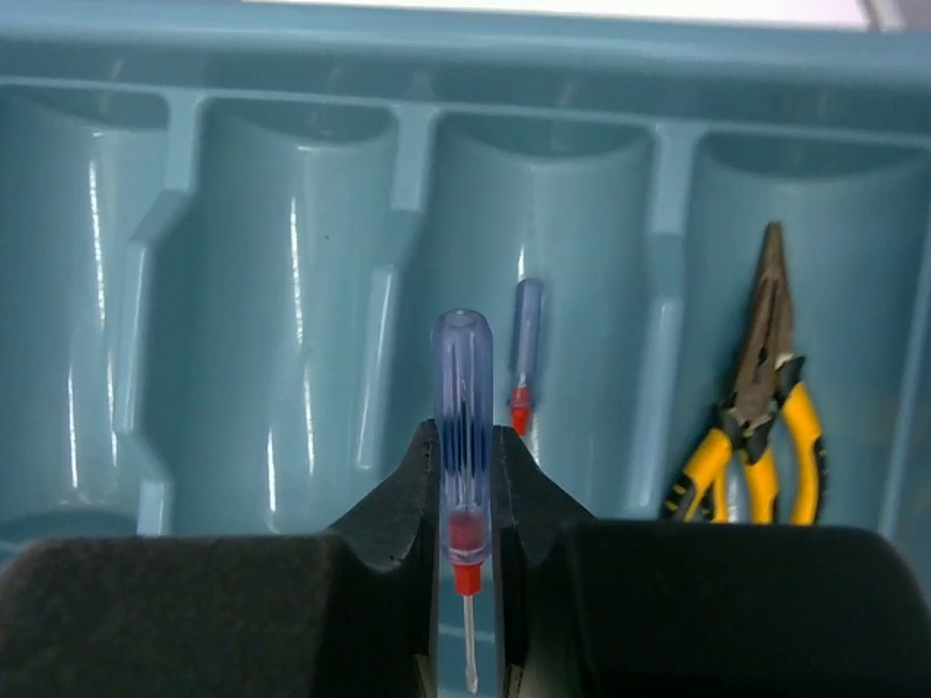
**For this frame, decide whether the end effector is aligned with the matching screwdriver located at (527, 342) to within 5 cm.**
No.

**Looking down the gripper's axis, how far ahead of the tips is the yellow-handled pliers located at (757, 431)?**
Around 3.0 in.

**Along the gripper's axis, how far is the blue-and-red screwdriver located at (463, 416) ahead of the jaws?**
Around 0.2 in.

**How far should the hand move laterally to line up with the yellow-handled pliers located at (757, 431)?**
Right 5.7 in.

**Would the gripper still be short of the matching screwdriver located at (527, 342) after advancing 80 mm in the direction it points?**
Yes.

